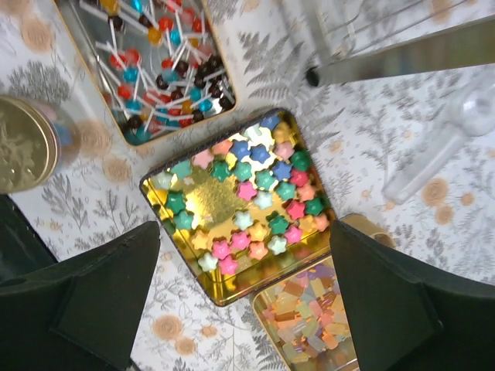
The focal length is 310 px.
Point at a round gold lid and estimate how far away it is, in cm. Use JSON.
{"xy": [28, 141], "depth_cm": 25.4}
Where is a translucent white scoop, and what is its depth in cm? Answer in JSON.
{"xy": [469, 112], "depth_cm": 38.5}
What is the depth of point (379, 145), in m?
0.378
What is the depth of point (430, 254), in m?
0.441
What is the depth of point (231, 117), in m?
0.340
